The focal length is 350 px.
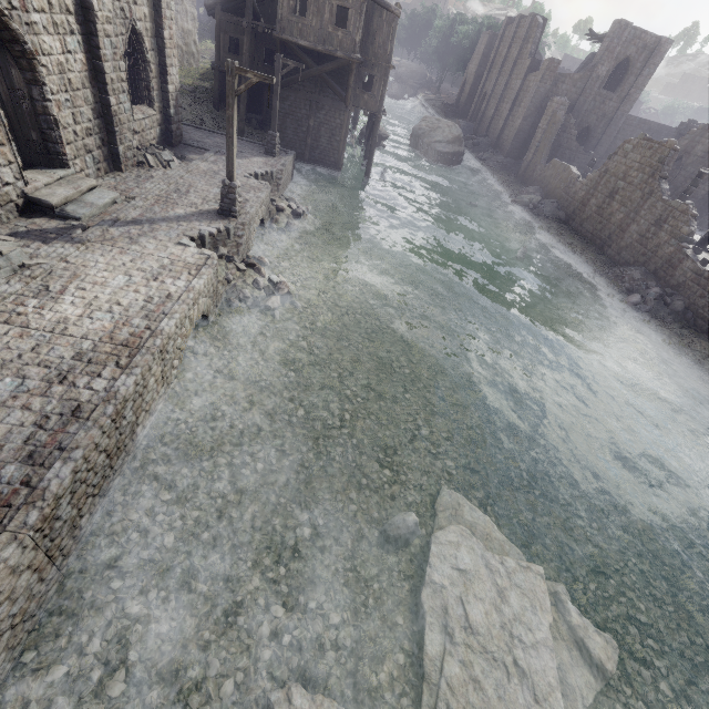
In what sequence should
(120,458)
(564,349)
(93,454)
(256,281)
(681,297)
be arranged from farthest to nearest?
(681,297) > (564,349) > (256,281) > (120,458) > (93,454)

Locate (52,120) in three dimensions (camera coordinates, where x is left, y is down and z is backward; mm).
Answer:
(9580, -7436, -11250)

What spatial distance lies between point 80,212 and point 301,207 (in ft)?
35.0

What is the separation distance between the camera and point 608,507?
1053 centimetres

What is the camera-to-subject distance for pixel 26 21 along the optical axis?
9727 millimetres

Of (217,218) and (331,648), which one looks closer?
(331,648)

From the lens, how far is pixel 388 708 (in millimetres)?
6059

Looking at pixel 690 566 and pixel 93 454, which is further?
pixel 690 566

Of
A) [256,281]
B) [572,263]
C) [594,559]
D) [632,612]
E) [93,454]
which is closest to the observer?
[93,454]

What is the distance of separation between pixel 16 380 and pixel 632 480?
16.6 m

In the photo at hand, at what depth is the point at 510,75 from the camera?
43438 millimetres

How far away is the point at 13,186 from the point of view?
33.8ft

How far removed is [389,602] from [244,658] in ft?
9.40

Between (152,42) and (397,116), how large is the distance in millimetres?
47929

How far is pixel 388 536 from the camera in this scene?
8.10 meters

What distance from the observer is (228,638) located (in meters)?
6.11

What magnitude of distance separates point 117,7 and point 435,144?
35.2 m

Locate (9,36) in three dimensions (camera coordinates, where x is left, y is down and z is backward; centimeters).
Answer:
(929, -858, -955)

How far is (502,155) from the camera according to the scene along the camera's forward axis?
4103cm

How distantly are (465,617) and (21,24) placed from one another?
60.0 ft

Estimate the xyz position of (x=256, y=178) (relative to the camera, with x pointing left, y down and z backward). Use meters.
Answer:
(5.16, -9.23, -18.64)

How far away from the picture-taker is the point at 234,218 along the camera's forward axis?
549 inches

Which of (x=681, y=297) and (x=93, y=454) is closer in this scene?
(x=93, y=454)
